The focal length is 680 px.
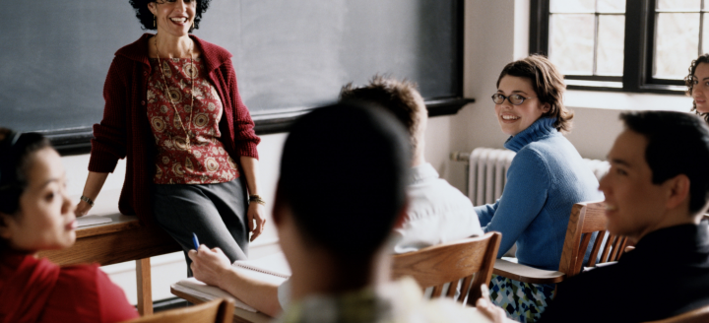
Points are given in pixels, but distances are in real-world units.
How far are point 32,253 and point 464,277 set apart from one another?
33.9 inches

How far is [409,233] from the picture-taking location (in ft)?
4.58

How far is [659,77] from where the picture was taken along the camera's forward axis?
3.74 m

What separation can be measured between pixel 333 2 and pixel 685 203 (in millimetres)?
2700

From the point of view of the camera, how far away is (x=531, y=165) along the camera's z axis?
2.04m

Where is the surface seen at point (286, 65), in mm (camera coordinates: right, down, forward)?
(-358, -502, 3561)

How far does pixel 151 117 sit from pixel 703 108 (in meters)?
2.07

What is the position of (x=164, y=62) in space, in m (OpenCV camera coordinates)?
(-0.63, -0.33, 2.27)

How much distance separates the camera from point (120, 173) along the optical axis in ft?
10.1

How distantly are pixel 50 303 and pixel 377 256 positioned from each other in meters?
0.64

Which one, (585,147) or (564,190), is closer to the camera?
(564,190)

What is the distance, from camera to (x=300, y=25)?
3.60 m

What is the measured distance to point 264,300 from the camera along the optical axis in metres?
1.44

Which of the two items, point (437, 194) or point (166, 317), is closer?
point (166, 317)

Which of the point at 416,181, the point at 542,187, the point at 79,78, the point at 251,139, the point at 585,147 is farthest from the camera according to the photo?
the point at 585,147

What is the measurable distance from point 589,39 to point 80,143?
2.86 metres

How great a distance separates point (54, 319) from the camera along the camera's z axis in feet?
3.54

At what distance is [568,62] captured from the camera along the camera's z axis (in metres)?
4.13

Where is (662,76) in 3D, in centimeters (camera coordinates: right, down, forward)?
(168, -47, 373)

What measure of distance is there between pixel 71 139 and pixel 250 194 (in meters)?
0.96

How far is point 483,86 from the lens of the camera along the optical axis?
429cm

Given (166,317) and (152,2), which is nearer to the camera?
(166,317)

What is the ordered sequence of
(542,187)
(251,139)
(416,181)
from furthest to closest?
(251,139)
(542,187)
(416,181)
